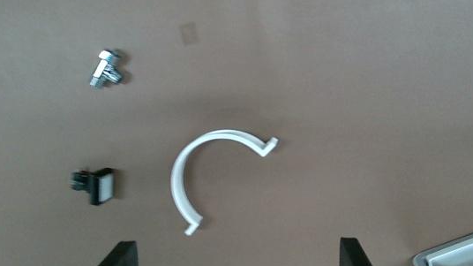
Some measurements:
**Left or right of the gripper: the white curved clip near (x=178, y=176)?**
left

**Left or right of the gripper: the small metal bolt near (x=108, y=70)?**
left

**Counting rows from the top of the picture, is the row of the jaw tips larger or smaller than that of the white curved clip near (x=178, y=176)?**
larger

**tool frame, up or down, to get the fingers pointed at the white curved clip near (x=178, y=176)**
down

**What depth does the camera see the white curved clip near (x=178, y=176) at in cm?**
50.7 cm

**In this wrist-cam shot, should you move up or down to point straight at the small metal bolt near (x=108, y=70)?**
up

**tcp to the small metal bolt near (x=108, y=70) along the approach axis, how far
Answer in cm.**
33.2 cm

